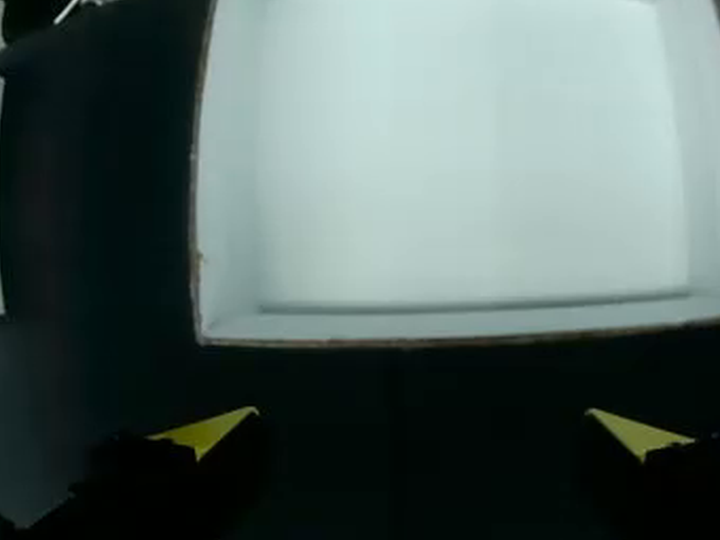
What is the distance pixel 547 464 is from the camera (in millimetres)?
336

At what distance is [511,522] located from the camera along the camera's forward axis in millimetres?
343

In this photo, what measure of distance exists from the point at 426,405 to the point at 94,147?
405mm

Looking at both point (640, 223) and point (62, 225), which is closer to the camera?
point (640, 223)

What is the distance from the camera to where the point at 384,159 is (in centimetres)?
34.5

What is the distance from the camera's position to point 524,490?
0.340 metres

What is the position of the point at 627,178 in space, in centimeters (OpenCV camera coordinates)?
(21.9, -7.5, 31.5)

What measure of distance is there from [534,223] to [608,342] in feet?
0.390

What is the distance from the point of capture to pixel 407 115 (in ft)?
1.117

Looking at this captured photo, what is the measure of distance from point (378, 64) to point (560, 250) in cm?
21.3

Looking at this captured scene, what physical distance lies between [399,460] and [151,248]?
28.7cm

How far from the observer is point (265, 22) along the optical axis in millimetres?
356

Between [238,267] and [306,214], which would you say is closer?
[238,267]

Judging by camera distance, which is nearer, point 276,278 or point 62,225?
point 276,278

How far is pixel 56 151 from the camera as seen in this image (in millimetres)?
399

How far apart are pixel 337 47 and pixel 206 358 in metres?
0.291

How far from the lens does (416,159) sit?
0.341 meters

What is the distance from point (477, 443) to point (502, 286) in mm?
134

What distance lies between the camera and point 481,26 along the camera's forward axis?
0.328m

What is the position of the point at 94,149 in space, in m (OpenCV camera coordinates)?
(-0.278, -0.117, 0.390)

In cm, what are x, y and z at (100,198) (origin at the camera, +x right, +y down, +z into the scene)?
(-26.2, -6.7, 39.0)
